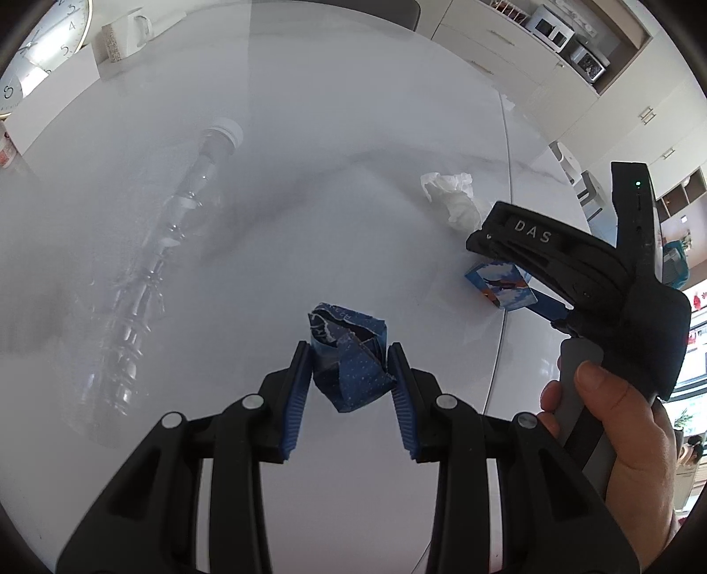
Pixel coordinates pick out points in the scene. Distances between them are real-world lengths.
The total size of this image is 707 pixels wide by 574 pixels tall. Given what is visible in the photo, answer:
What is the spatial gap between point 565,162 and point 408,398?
6.441 ft

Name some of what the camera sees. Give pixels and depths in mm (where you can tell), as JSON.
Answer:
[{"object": "clock", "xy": [39, 48]}, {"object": "crumpled dark blue dotted wrapper", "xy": [348, 361], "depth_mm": 101}, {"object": "clear plastic bottle", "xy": [176, 230]}]

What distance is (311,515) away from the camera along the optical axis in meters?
0.13

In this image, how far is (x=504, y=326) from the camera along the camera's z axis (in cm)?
20.6

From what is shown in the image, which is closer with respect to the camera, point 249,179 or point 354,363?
point 354,363

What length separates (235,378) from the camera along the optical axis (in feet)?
0.48

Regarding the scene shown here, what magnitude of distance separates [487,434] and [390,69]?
1.484 feet

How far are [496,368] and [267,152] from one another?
10.28 inches

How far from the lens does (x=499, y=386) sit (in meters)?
0.19

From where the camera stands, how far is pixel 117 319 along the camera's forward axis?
133 mm

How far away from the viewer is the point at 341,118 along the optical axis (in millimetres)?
240

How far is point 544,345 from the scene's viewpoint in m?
0.21

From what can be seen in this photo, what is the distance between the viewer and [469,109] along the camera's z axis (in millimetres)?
327

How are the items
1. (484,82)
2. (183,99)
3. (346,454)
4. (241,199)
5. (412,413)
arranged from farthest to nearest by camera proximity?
(484,82), (183,99), (241,199), (346,454), (412,413)

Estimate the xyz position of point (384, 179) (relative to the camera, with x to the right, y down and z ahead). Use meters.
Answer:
(0.031, -0.094, 0.222)

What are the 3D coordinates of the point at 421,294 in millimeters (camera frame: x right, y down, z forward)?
(53, 5, 194)

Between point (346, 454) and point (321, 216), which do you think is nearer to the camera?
point (346, 454)

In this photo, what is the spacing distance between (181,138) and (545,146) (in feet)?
1.96
